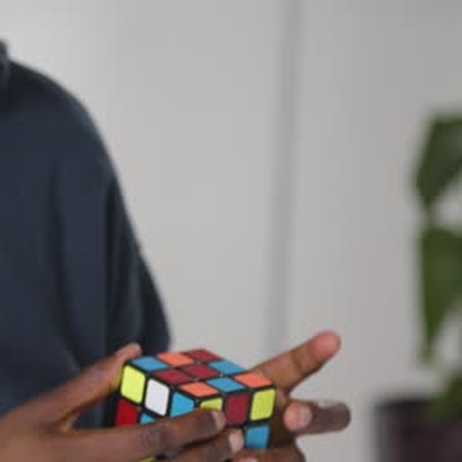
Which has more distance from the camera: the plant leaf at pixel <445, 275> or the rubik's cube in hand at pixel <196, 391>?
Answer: plant leaf
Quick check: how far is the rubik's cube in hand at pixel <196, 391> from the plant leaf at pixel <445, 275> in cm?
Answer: 107
